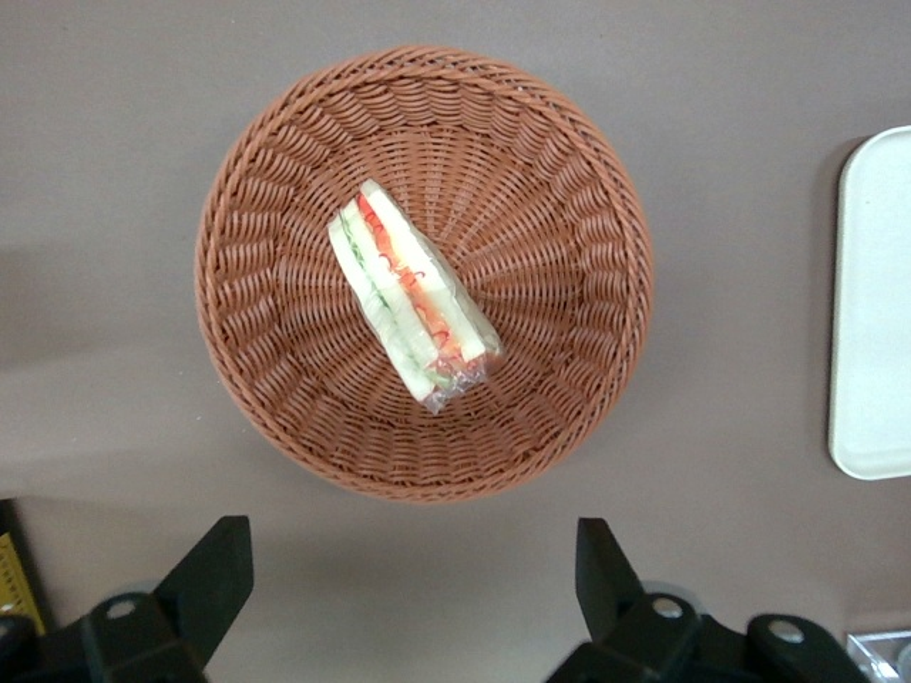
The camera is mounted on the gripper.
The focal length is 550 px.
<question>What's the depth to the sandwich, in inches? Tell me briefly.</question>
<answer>11.9 inches from the camera.</answer>
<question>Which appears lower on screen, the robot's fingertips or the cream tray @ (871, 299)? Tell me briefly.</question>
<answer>In the photo, the robot's fingertips appear lower than the cream tray @ (871, 299).</answer>
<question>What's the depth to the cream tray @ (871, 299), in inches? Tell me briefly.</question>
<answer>16.0 inches from the camera.</answer>
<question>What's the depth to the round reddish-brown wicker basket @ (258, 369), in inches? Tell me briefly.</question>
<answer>14.9 inches from the camera.</answer>
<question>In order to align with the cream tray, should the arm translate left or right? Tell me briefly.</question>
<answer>Going by the photo, right.</answer>
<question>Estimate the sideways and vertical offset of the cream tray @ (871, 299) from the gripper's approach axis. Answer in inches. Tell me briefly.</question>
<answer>Shift 12.6 inches to the right and 1.9 inches up.</answer>
